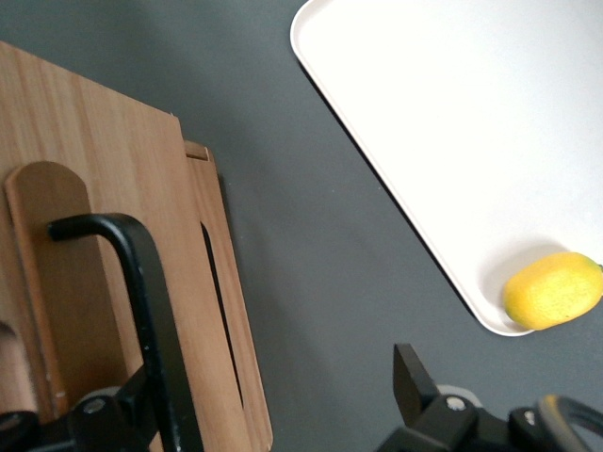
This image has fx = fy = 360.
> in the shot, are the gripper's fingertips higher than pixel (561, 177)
No.
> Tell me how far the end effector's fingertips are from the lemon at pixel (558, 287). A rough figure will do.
The separation between the fingertips and the lemon at pixel (558, 287) measures 26 cm.
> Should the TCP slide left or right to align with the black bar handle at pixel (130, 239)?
To grasp the black bar handle at pixel (130, 239), the jaws have to slide left.
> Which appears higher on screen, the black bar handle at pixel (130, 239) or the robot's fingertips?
In the picture, the black bar handle at pixel (130, 239) appears higher than the robot's fingertips.
